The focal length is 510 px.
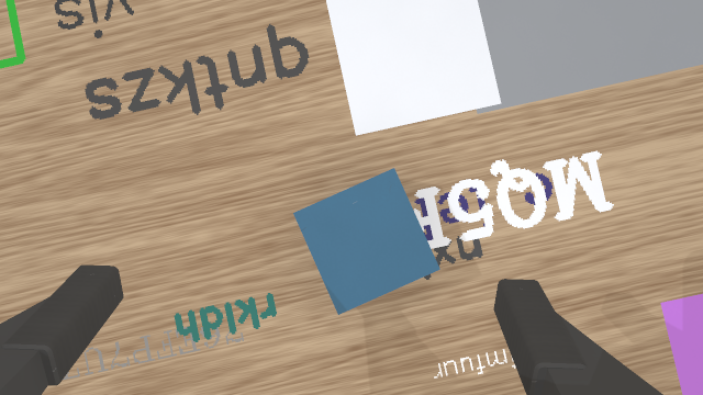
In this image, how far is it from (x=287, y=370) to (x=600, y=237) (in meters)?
0.144

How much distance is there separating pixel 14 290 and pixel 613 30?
0.280 meters

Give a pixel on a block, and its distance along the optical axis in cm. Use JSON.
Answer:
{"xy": [366, 241], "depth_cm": 17.7}

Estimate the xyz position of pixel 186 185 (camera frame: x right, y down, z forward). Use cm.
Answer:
(-7.1, -0.5, 21.8)

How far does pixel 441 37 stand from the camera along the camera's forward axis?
8.59 inches

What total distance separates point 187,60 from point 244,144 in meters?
0.044

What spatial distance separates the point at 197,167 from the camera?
218 millimetres

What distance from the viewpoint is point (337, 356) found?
21.5 cm

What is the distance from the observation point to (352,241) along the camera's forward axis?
177mm

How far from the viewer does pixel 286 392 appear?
0.215 m

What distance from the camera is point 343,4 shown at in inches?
8.64

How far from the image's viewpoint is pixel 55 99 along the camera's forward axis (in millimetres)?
220

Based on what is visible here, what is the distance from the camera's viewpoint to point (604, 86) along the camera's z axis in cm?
21.6

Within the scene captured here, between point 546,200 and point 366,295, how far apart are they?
3.65 inches

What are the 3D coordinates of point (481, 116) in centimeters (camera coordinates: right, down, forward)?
(5.6, -3.4, 21.7)
